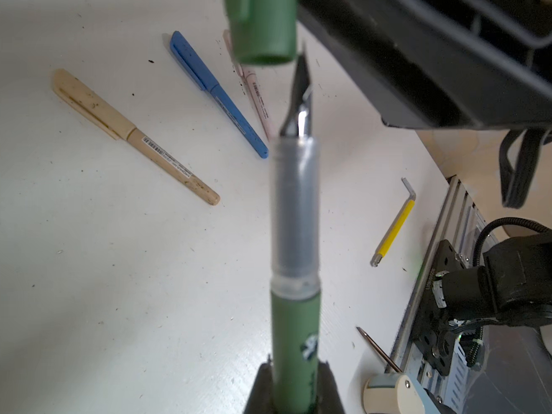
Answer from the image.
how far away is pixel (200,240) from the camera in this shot approx. 23.1cm
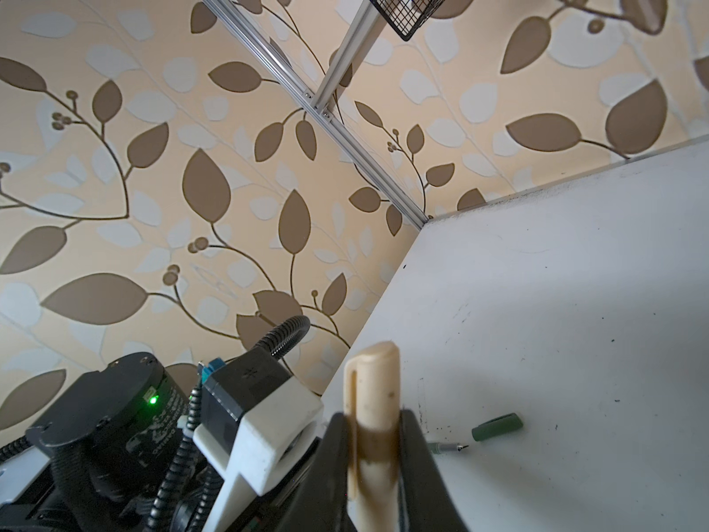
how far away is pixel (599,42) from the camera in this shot approx. 35.5cm
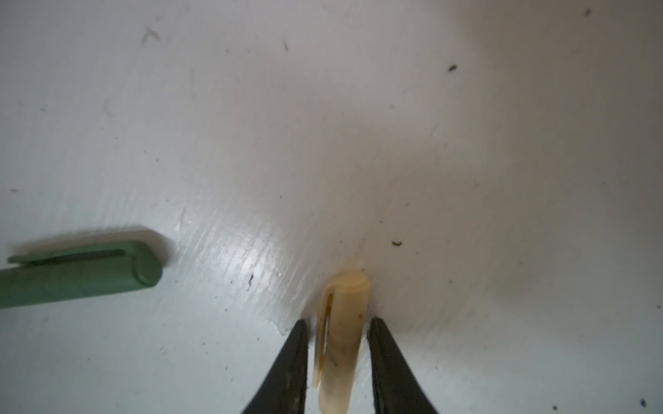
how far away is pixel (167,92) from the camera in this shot approx. 7.3cm
